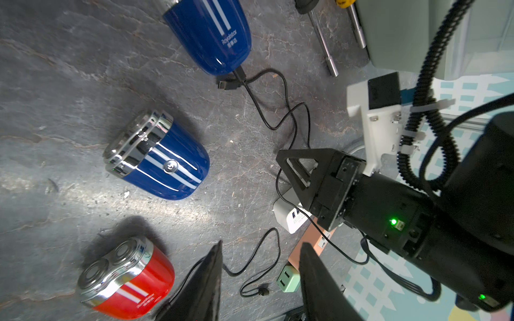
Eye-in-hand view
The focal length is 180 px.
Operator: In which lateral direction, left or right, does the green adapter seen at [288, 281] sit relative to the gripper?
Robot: Right.
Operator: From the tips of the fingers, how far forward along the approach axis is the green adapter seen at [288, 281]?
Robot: 14.6 centimeters.
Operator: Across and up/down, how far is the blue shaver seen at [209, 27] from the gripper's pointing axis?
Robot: 3.5 centimeters to the left; 10.7 centimeters up.
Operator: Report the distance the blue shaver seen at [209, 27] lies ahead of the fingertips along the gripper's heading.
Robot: 8.8 centimeters.
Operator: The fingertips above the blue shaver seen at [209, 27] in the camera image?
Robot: No.
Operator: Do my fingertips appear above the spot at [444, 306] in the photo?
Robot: Yes.
